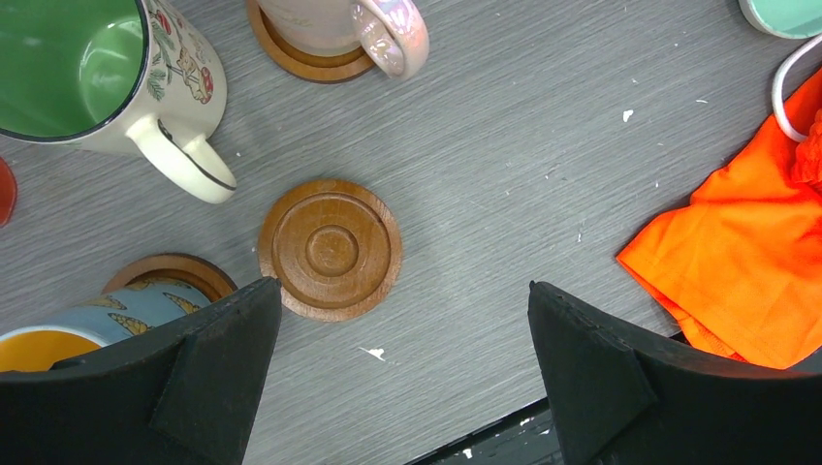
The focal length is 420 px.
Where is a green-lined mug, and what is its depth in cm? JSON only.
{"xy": [112, 77], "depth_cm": 28.9}
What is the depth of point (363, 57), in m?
0.303
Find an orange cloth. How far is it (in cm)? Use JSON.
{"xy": [723, 259], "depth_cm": 33.3}
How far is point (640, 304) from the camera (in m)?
0.355
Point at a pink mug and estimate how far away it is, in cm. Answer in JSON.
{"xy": [327, 26], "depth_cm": 24.2}
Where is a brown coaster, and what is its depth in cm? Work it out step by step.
Location: (330, 247)
Edges: (290, 191), (371, 307)
Size in the image = sqrt((371 - 290)^2 + (307 - 191)^2) = 141 px
Actual size ≈ 10.8 cm
Distance = focal length * actual size / size in the image = 420 * 10.8 / 141 = 32.2 cm
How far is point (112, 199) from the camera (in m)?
0.311
